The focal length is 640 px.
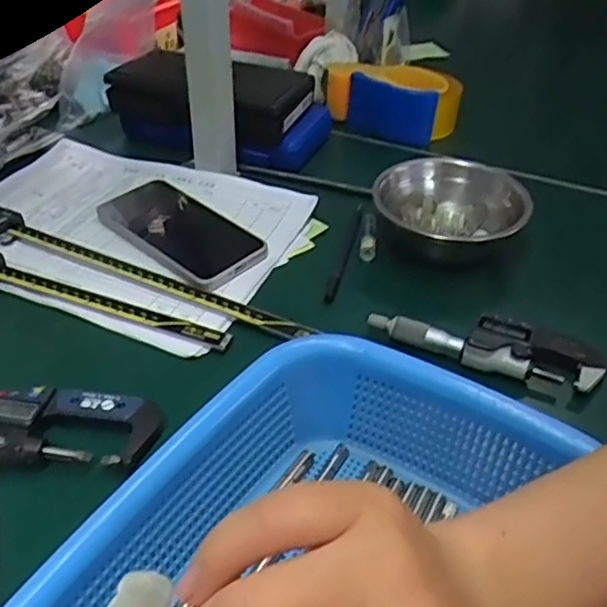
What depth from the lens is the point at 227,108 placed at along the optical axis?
1.886ft

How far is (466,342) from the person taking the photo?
43.3cm

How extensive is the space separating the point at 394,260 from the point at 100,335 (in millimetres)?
237

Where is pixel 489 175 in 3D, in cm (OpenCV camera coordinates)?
(15.2, -10.5, 52.6)

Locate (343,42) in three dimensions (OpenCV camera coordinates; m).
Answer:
(0.044, -0.287, 0.710)

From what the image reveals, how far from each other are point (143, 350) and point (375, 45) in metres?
0.456

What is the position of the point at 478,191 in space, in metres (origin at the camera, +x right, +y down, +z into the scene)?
(0.147, -0.094, 0.542)

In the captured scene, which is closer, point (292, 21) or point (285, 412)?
point (285, 412)

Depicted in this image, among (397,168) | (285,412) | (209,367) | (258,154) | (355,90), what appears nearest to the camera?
(285,412)

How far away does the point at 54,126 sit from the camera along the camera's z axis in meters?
0.680

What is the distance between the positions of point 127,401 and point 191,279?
12.8 cm

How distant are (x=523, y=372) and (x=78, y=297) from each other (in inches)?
12.79

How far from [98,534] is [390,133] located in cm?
51.9

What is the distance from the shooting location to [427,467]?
0.371 m

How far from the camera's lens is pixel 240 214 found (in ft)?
1.844

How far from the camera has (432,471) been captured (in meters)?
0.369

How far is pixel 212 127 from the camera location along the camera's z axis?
22.69 inches

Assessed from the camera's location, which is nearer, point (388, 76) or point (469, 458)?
point (469, 458)

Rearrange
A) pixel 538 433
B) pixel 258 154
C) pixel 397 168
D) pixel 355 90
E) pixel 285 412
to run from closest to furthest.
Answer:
pixel 538 433
pixel 285 412
pixel 397 168
pixel 258 154
pixel 355 90

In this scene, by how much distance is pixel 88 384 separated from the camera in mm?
449

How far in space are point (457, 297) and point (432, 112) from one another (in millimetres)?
224

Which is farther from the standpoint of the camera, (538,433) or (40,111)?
(40,111)

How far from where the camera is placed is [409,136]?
666 mm
